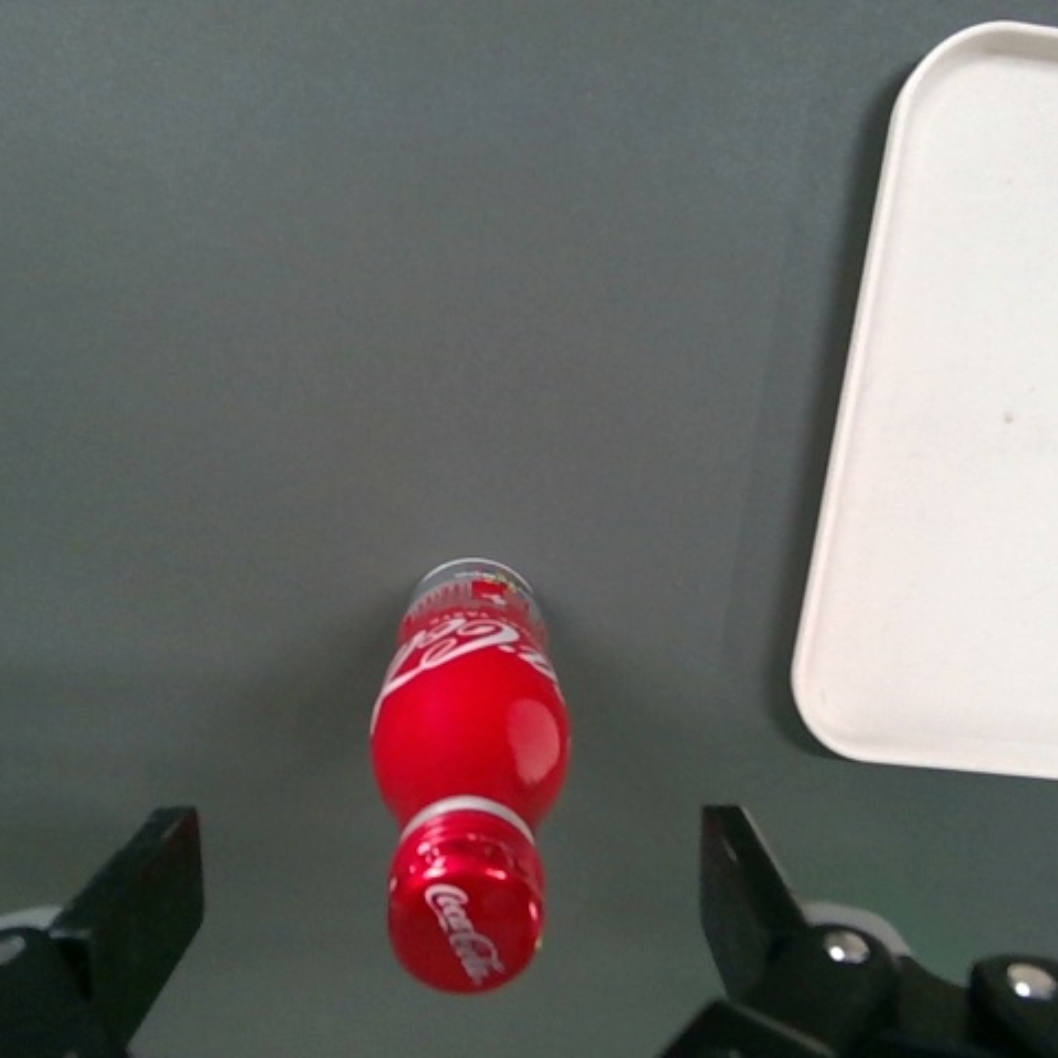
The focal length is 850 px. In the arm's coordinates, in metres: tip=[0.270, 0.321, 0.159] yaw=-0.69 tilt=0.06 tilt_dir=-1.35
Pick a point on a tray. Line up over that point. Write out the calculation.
Tray: pixel (997, 622)
Going straight down, the gripper lands at: (444, 748)
Error right in the picture ~ 0.214 m
Error up in the picture ~ -0.018 m (as if seen from straight overhead; perspective puts the point's pixel above the landing spot)
Picture right, in the arm's axes = (cos(yaw), sin(yaw)) = (cos(-0.69), sin(-0.69)) = (0.771, -0.637)
Picture up, in the arm's axes = (-sin(yaw), cos(yaw)) = (0.637, 0.771)
Move = error right * picture right + error up * picture up = 0.214 * (0.771, -0.637) + (-0.018) * (0.637, 0.771) = (0.154, -0.150) m
New position = tip + move = (0.270, 0.321) + (0.154, -0.150) = (0.424, 0.171) m
Length of the move = sqrt(0.154**2 + (-0.150)**2) = 0.215 m
Lined up already (within 0.02 m)? 0.215 >= 0.02, so no
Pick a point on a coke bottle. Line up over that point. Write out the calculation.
Coke bottle: pixel (468, 715)
Going straight down, the gripper lands at: (444, 748)
Error right in the picture ~ 0.005 m
Error up in the picture ~ 0.004 m
Picture right, in the arm's axes = (cos(yaw), sin(yaw)) = (cos(-0.69), sin(-0.69)) = (0.771, -0.637)
Picture up, in the arm's axes = (-sin(yaw), cos(yaw)) = (0.637, 0.771)
Move = error right * picture right + error up * picture up = 0.005 * (0.771, -0.637) + 0.004 * (0.637, 0.771) = (0.006, 0.000) m
New position = tip + move = (0.270, 0.321) + (0.006, 0.000) = (0.276, 0.321) m
Length of the move = sqrt(0.006**2 + 0.000**2) = 0.006 m
Lined up already (within 0.02 m)? 0.006 < 0.02, so yes
